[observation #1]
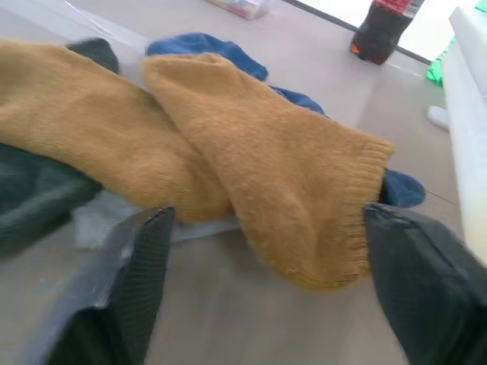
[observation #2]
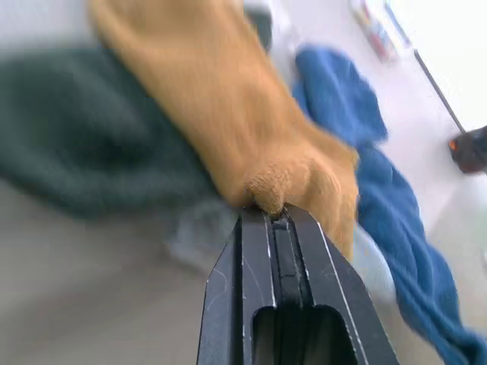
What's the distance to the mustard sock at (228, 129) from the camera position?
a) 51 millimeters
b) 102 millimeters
b
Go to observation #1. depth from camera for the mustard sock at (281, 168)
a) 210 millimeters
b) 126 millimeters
b
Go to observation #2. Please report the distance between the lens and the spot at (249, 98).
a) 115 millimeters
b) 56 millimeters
a
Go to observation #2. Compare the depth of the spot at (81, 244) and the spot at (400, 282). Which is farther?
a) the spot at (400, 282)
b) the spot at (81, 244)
a
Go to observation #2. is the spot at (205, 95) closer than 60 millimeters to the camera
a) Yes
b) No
b
